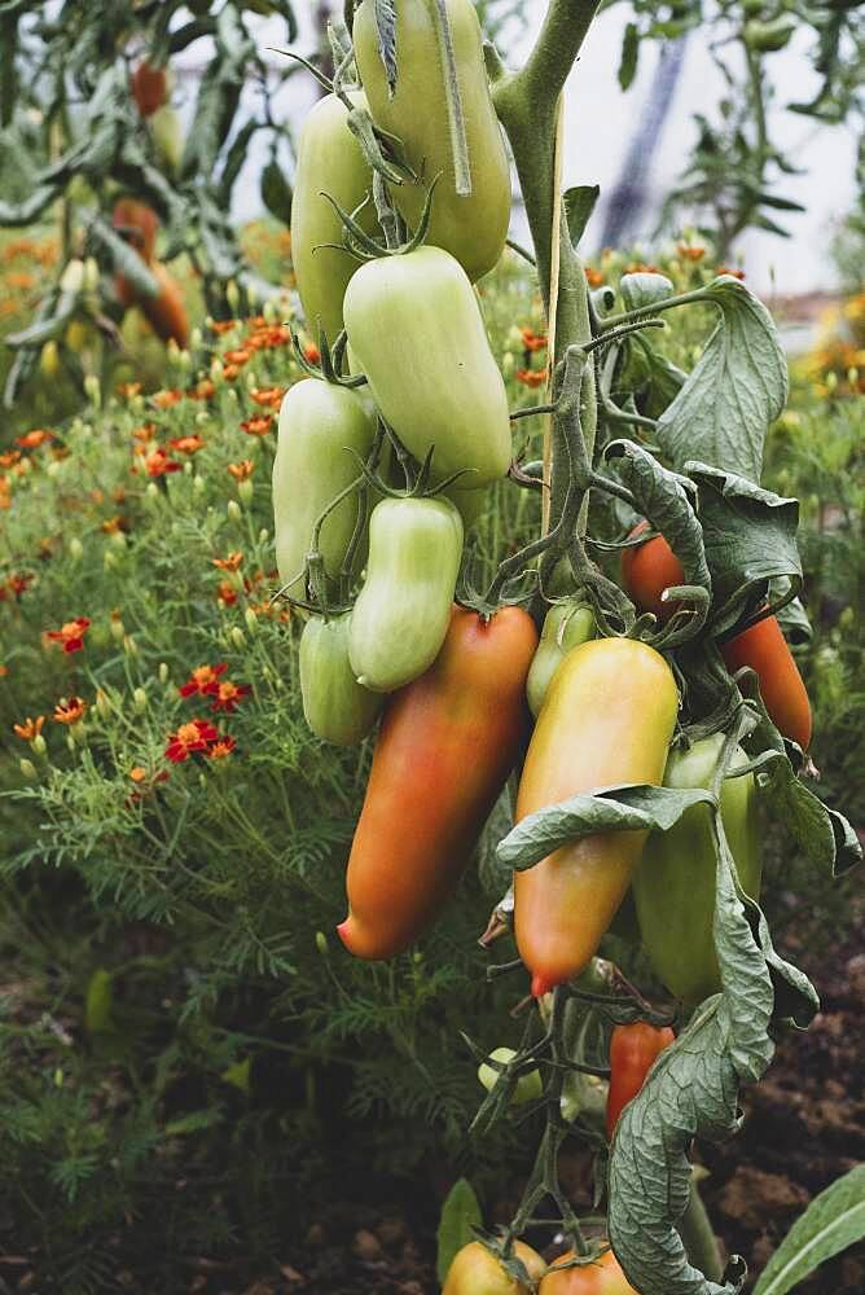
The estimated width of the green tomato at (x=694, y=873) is three centimetres.
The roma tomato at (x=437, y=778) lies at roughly fifty-five centimetres from the camera.
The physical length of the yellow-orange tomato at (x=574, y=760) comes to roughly ten centimetres.
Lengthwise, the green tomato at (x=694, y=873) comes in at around seven centimetres.
